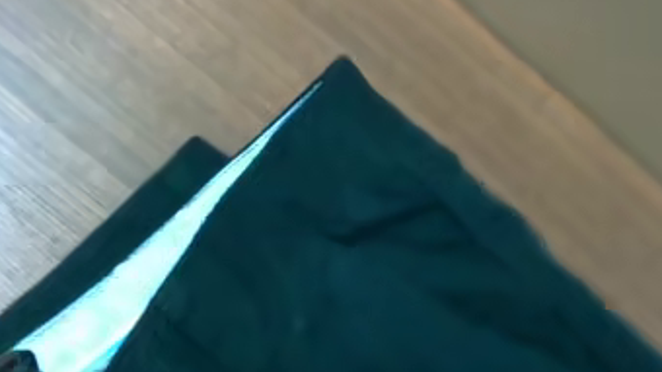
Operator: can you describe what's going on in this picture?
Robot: a dark teal piece of fabric with some creases is lying on a light wood-look surface, seen up close and a bit blurry. a bright, pale strip shows along its left side, with more dark fabric beyond it. the top right corner is a plain greyish-brown area.
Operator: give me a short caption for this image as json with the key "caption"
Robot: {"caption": "dark teal fabric on a light wood-look surface"}
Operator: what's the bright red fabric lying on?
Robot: it's dark teal, not red, and it's on a wood-look surface
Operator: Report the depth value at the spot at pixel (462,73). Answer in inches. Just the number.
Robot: 14.5
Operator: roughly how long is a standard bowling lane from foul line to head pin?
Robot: about 18 metres (60 feet)
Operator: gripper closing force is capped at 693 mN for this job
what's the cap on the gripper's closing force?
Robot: the closing force is capped at 693 mN.
